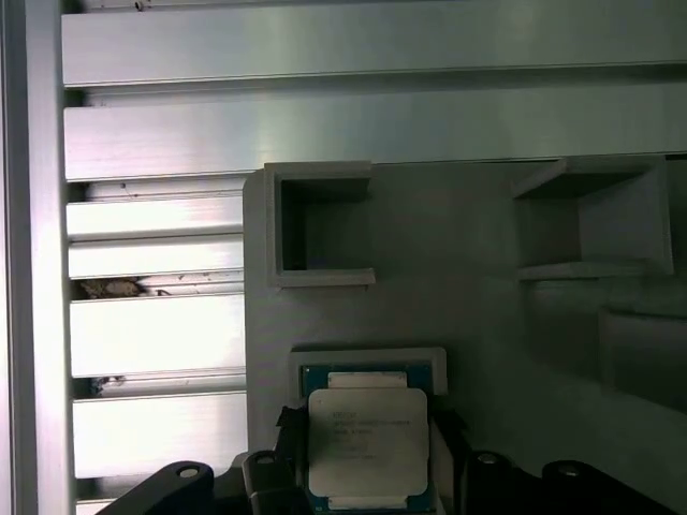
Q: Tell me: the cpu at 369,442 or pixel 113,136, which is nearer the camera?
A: The cpu at 369,442
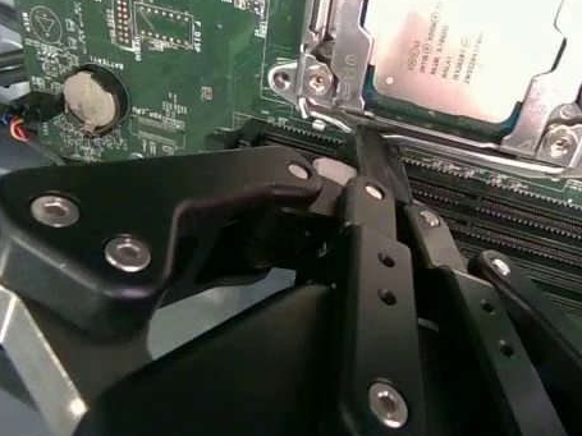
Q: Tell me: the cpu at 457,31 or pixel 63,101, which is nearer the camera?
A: The cpu at 457,31
